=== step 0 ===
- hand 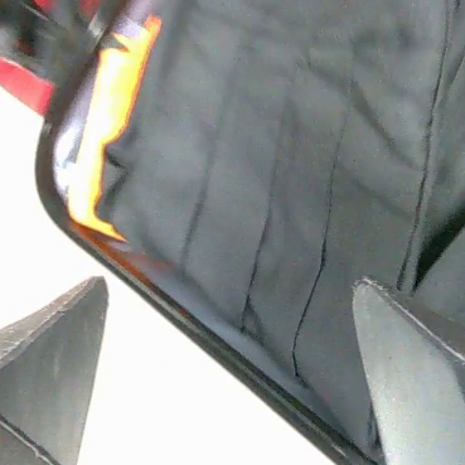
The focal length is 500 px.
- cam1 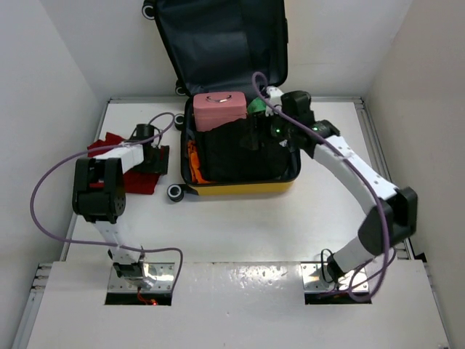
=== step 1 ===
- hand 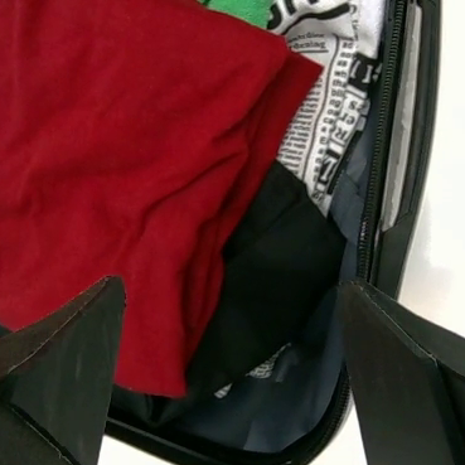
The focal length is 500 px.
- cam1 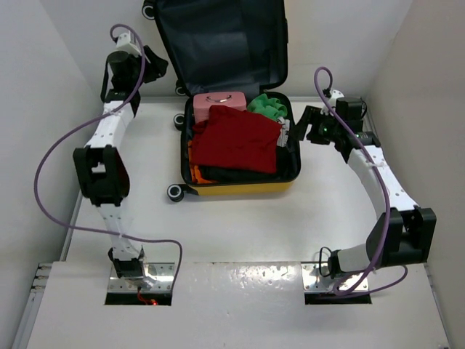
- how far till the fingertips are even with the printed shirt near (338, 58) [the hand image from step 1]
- Approximately 6.5 inches.
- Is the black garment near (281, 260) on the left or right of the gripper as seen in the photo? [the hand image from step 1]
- Easy: right.
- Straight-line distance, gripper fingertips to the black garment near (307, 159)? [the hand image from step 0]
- Something like 4.9 inches.
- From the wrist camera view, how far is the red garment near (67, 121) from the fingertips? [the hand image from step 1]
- Distance is 6.3 inches.
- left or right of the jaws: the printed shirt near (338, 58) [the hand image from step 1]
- Should be right.
